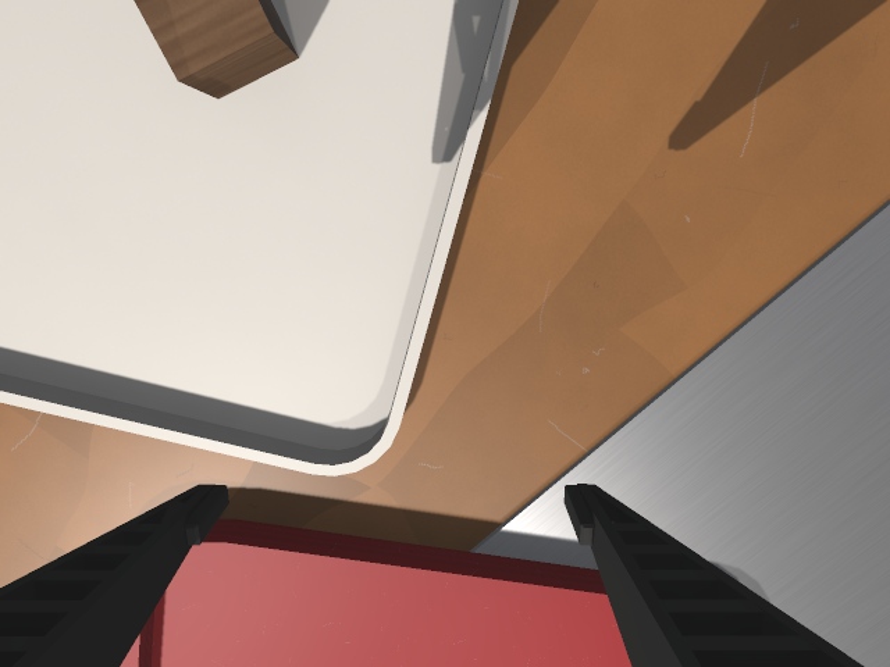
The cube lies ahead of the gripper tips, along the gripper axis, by 6.0 centimetres.
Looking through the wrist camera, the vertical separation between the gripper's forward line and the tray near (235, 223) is 4.8 centimetres up.
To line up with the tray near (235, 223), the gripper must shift left.
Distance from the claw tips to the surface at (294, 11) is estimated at 14.8 centimetres.
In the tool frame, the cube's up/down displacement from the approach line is 9.7 centimetres up.
